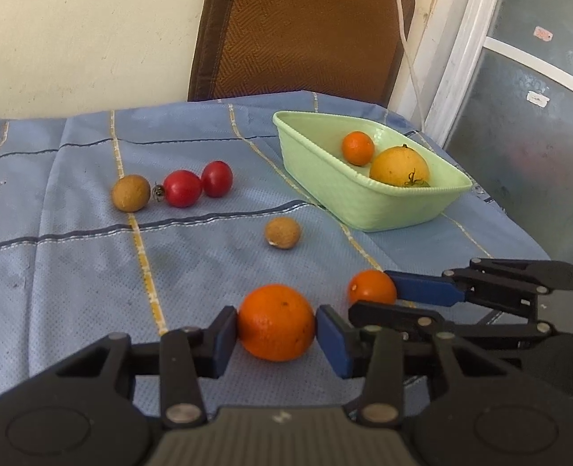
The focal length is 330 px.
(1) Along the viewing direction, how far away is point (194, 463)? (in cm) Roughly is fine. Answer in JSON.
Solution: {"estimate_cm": 4}
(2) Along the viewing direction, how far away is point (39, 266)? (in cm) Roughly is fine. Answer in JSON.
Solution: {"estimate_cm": 16}
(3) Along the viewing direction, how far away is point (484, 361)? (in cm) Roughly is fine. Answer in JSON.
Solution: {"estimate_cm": 8}
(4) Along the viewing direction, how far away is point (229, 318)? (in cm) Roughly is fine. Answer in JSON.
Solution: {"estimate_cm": 13}
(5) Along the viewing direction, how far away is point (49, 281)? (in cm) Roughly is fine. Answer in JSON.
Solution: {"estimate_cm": 16}
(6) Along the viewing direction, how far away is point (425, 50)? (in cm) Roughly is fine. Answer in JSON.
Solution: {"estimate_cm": 55}
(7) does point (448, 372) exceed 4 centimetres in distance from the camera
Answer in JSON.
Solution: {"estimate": true}
